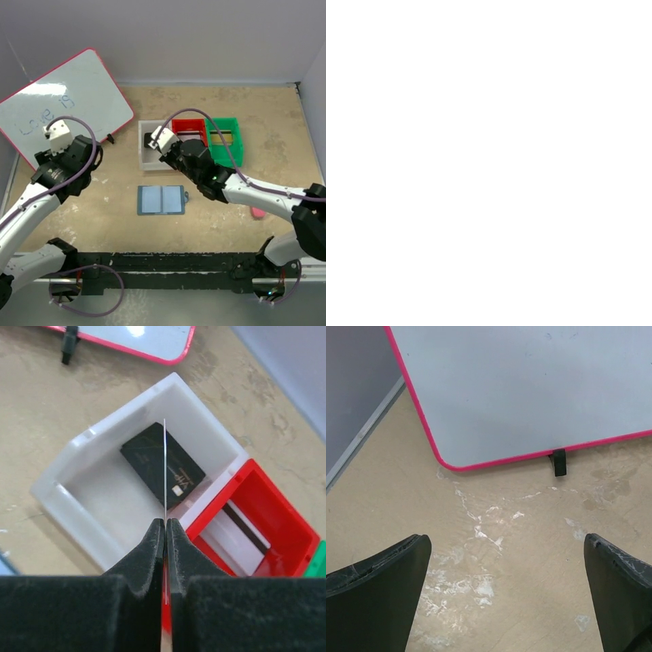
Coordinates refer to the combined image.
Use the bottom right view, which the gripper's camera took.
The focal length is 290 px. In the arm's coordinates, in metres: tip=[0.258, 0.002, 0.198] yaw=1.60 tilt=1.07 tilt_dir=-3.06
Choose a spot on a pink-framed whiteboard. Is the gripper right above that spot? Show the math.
Pink-framed whiteboard: at (581, 388)
Where the gripper would land: (526, 552)
Offset right in the image ~ 0.059 m
Offset up in the image ~ 0.155 m
Image right, in the arm's axes = (cos(yaw), sin(yaw)) = (cos(1.60), sin(1.60)) = (-0.029, 1.000)
Image up, in the arm's axes = (-sin(yaw), cos(yaw)) = (-1.000, -0.029)
Move = offset right * image right + offset up * image up = 0.059 * (-0.029, 1.000) + 0.155 * (-1.000, -0.029) = (-0.157, 0.055) m
New position = tip + move = (0.258, 0.002) + (-0.157, 0.055) = (0.101, 0.057) m
Length of the move = sqrt((-0.157)**2 + 0.055**2) = 0.166 m
Lined up (within 0.02 m)? 0.166 >= 0.02, so no
